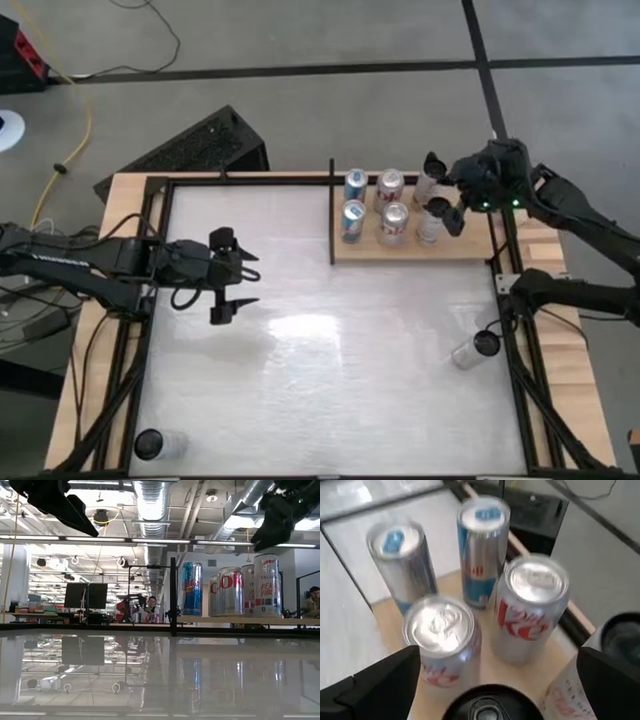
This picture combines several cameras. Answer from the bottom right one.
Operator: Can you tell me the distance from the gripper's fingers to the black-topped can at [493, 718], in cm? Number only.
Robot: 3.4
